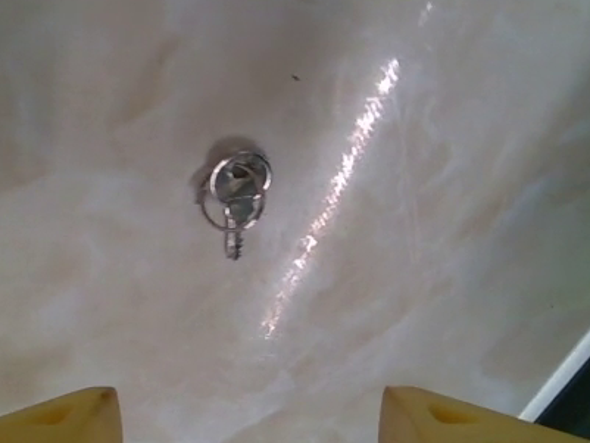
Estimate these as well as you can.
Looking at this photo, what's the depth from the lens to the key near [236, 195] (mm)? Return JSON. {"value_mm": 133}
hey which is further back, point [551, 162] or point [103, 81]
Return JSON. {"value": "point [551, 162]"}
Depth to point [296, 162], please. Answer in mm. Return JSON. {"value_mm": 132}
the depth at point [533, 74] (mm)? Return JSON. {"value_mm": 128}
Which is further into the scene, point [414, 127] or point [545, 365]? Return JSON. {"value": "point [545, 365]"}
